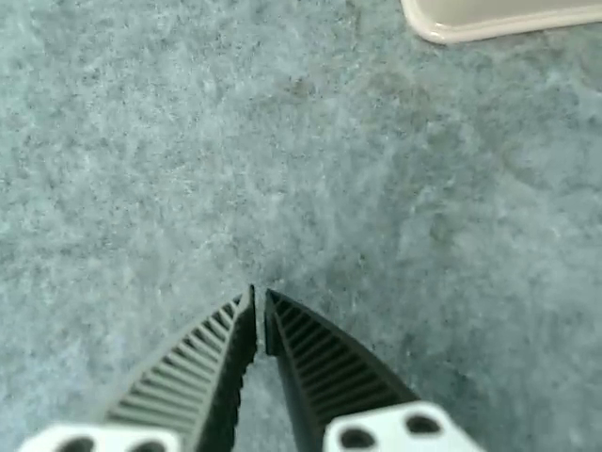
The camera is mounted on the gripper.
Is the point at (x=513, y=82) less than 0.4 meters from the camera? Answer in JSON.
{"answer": true}
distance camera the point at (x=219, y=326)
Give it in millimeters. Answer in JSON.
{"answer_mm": 107}
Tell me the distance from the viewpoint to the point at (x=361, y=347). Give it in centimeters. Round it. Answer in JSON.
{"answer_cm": 10}
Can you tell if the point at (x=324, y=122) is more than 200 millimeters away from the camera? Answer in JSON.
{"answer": false}
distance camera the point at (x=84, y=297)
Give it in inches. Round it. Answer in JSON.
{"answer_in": 6}
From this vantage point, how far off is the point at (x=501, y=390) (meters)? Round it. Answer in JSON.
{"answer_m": 0.13}
